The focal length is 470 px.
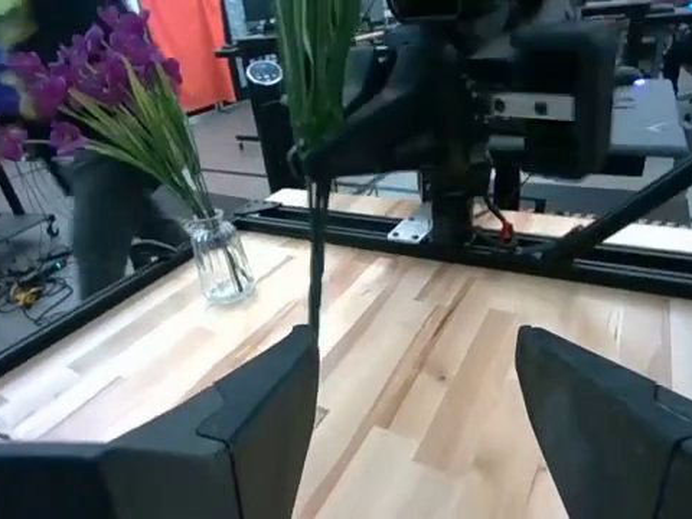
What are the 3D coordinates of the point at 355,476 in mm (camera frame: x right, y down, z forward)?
(7, 165, 353)

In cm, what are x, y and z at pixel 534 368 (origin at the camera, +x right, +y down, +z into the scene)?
(3.9, 2.3, 9.4)

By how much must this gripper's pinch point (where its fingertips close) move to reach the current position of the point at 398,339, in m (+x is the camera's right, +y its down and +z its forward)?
(0.038, 0.064, 0.381)

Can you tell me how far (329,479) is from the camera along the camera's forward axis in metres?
0.353

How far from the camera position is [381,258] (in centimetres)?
65.2

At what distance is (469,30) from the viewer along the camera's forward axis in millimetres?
222

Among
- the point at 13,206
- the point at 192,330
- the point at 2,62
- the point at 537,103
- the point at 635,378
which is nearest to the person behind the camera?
the point at 635,378

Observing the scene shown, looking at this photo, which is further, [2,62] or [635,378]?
[2,62]

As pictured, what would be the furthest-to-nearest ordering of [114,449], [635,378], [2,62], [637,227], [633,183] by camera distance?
1. [633,183]
2. [637,227]
3. [2,62]
4. [635,378]
5. [114,449]

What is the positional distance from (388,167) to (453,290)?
36.8cm

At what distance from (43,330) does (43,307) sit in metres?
2.178

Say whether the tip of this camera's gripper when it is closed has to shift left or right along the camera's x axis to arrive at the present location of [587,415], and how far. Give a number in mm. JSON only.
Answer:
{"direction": "right", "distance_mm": 22}

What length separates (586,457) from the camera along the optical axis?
7.5 cm

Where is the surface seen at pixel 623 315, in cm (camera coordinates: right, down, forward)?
(29.5, 5.9, 47.4)

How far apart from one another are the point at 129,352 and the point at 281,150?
3.927ft

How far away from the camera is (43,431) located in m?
0.442

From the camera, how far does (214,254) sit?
1.910ft

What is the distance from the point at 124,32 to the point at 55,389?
14.27 inches

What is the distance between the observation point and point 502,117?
20.3 cm

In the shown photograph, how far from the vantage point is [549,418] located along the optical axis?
87mm

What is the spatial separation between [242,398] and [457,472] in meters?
0.321

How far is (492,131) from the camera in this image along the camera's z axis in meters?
0.210

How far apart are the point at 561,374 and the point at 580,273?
51.1 centimetres

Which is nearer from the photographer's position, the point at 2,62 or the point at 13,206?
the point at 2,62

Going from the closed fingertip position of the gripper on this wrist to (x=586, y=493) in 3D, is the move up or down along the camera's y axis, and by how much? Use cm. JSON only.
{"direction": "down", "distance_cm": 2.0}

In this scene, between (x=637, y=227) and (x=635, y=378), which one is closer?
(x=635, y=378)

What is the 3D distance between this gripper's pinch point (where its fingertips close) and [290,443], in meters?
0.040
